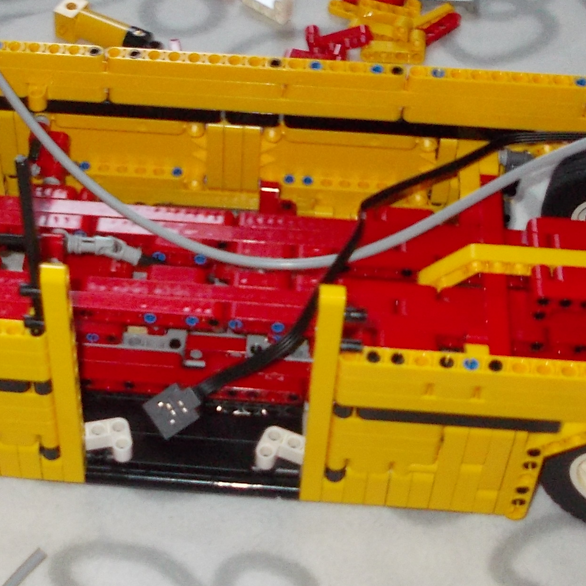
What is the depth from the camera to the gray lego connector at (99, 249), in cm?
54.1
